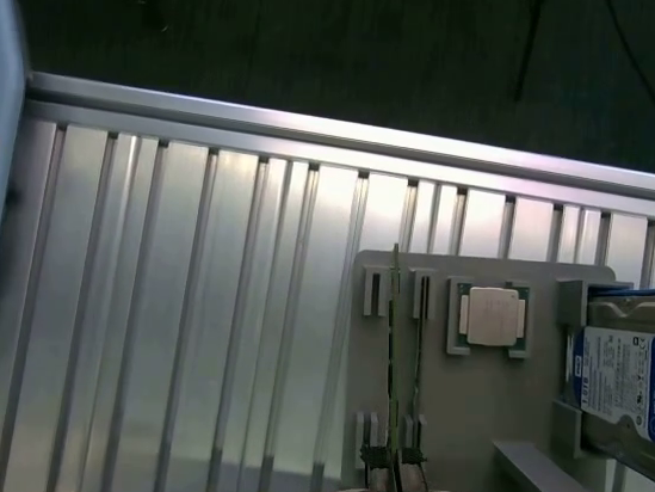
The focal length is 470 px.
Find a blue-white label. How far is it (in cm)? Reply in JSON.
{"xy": [617, 364], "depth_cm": 29.4}
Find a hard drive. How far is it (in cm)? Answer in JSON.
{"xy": [654, 387], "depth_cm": 25.9}
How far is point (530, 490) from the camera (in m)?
0.291
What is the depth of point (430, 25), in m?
1.223
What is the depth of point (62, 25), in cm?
118.0
